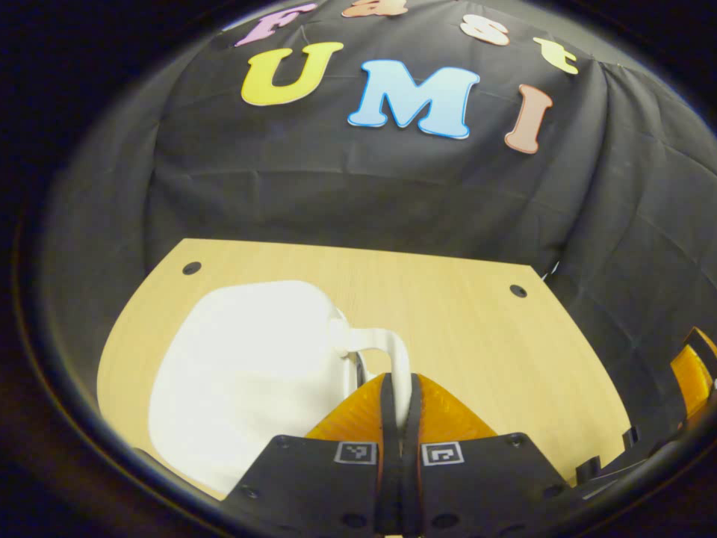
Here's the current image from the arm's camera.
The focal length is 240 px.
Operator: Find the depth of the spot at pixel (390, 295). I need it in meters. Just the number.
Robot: 0.589
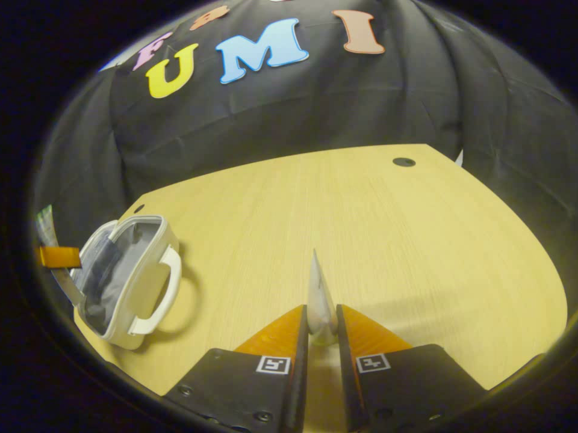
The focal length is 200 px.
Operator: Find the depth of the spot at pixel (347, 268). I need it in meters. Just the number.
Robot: 0.207
